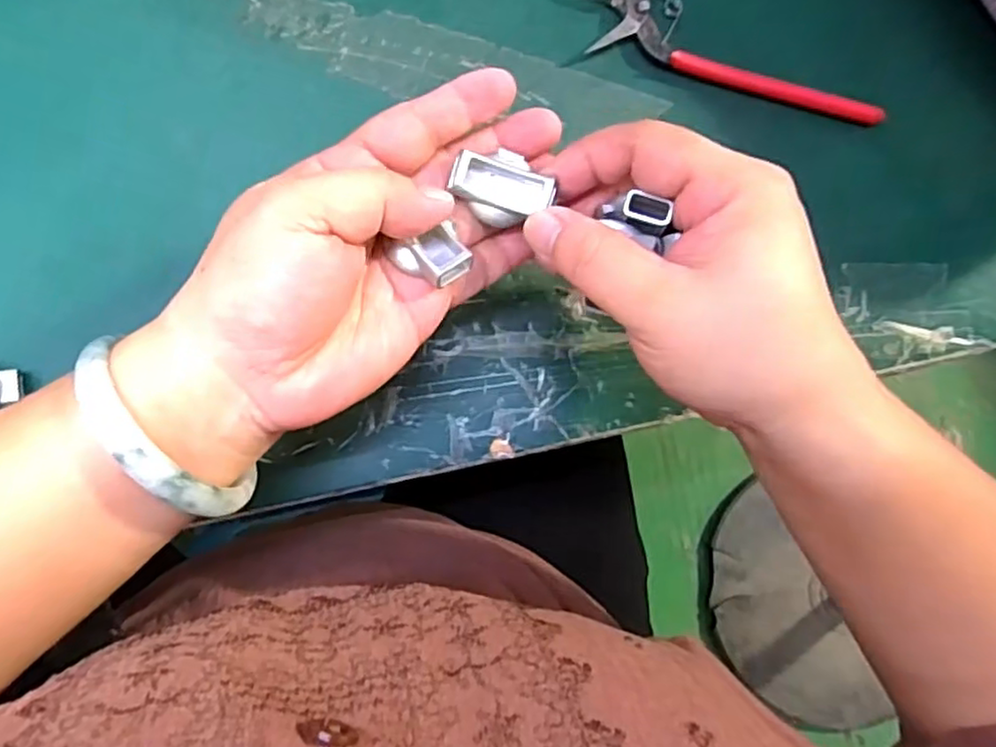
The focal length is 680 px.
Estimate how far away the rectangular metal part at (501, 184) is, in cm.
23.6
